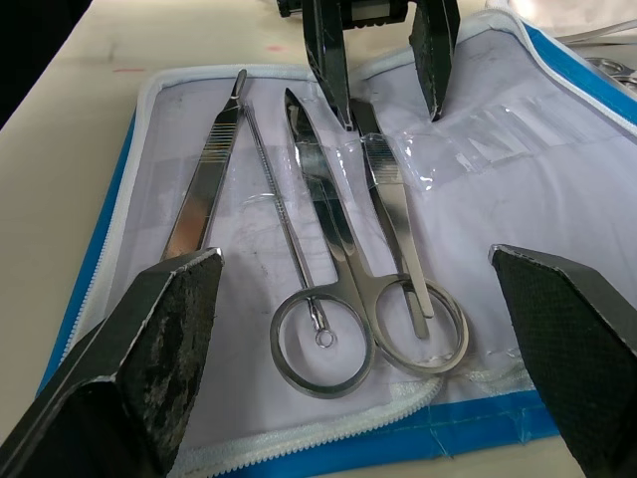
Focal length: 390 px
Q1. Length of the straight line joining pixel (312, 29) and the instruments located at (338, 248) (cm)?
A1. Best guess: 10.1 cm.

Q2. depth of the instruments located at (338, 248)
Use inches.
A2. Close to 4.4 in.

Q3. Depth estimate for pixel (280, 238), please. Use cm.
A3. Somewhere near 11.6 cm.

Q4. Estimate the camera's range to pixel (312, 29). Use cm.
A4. 16.0 cm or so.

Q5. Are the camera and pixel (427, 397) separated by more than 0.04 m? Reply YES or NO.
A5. YES.

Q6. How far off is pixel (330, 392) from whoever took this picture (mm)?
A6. Somewhere near 85 mm.

